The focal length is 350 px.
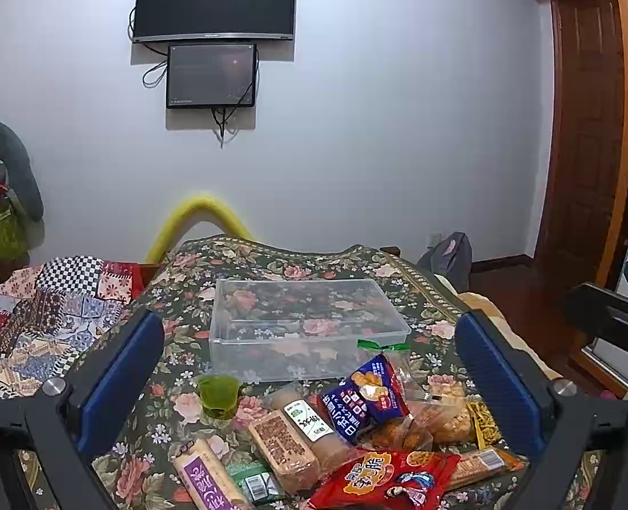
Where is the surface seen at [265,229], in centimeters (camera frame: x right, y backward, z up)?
(-23.8, -169.7, 12.5)

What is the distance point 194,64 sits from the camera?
1.262 m

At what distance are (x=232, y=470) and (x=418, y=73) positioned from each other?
1817mm

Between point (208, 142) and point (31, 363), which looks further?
point (208, 142)

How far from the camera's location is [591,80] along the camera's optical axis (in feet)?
4.562

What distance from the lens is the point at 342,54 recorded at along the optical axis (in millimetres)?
1455

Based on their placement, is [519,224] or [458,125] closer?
[458,125]

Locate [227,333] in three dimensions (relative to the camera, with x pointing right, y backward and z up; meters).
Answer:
(-0.133, -0.525, -0.124)

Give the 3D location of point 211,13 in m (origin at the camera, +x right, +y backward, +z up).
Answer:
(-0.443, -1.190, 1.014)

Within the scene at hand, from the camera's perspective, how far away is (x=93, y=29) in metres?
1.129

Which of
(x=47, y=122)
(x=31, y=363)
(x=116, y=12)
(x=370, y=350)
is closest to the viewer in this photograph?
(x=370, y=350)

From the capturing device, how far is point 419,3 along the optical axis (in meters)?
1.418

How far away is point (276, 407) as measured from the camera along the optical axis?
0.363 metres

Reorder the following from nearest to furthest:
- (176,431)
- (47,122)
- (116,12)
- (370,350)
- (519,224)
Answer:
(176,431) → (370,350) → (116,12) → (47,122) → (519,224)

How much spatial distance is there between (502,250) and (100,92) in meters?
2.544

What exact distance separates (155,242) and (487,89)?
1.997m

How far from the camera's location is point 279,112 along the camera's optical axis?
4.926 ft

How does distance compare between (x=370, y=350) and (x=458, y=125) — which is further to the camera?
(x=458, y=125)

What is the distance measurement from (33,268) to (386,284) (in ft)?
3.635

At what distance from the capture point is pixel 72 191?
4.554 ft

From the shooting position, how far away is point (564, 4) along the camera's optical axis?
136.7 centimetres

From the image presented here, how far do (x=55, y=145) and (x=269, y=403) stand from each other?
5.316ft

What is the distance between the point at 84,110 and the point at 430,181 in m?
1.811
